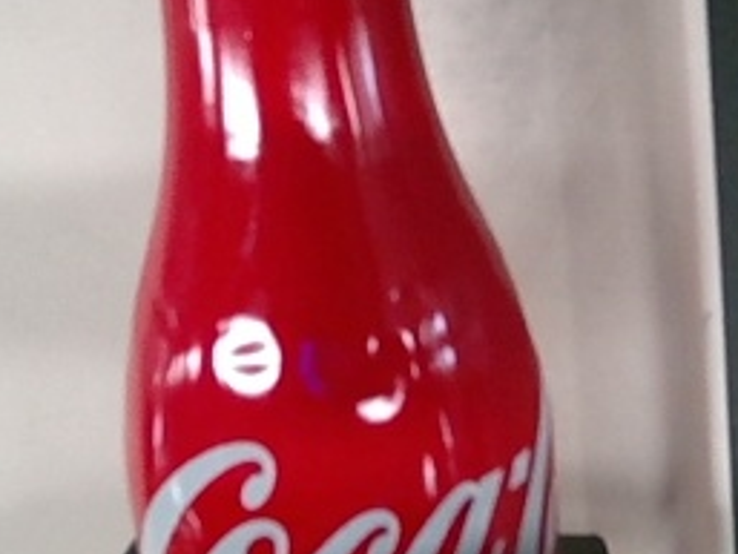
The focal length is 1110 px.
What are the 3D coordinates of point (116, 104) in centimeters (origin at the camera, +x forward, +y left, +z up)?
(20.0, 4.5, 3.1)

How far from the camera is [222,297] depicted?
10.8cm

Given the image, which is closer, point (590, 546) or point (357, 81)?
point (357, 81)

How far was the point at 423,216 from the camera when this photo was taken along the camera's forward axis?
109 millimetres

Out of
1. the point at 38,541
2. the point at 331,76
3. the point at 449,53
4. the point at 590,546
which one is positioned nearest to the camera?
the point at 331,76

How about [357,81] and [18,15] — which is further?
[18,15]

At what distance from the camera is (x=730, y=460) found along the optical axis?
7.35 inches

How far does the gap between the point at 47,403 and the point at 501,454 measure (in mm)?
127

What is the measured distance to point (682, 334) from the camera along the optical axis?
7.22 inches

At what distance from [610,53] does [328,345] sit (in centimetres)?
9.4

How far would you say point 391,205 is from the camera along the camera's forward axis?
107 mm

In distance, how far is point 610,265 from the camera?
184mm

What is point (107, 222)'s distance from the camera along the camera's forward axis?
20.4 centimetres

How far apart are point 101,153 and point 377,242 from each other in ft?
0.357

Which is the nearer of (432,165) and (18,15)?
(432,165)

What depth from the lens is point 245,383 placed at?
0.107 m

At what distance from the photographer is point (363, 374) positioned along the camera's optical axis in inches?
4.17

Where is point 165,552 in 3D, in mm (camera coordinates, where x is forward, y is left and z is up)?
(114, 20, -28)

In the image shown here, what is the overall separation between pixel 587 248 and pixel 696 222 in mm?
18

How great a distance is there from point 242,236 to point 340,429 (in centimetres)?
2.1

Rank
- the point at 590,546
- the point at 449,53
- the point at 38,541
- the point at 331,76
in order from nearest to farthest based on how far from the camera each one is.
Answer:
1. the point at 331,76
2. the point at 590,546
3. the point at 449,53
4. the point at 38,541

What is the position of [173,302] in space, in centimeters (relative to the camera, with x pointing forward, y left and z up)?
(11.1, 1.9, -0.2)
